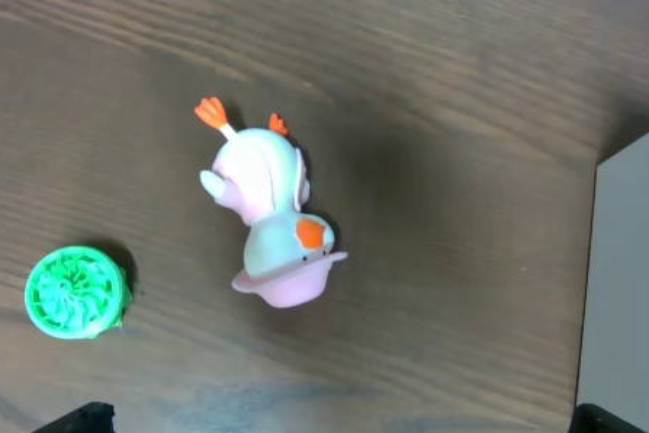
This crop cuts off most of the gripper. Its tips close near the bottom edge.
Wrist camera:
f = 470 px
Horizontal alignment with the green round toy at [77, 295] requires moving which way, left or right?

left

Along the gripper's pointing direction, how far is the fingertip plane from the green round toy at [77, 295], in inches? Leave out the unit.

6.0

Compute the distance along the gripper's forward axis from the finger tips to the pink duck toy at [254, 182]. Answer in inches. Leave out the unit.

7.2

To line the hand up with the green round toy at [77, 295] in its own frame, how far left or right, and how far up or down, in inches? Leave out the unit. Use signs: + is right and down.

-5.5, 2.3

